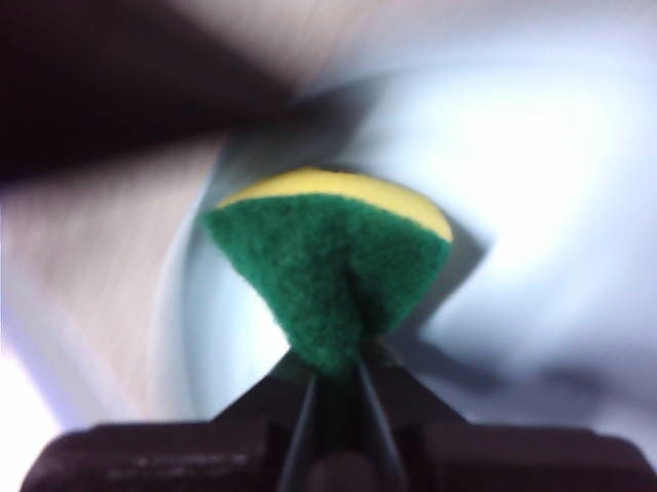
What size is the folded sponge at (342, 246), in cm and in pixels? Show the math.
True size: about 5.3 cm
Opposite edges: (288, 172), (398, 323)
Size in the image = sqrt((398 - 288)^2 + (323 - 172)^2) = 187 px
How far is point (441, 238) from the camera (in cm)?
12.1
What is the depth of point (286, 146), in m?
0.172
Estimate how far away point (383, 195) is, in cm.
12.7
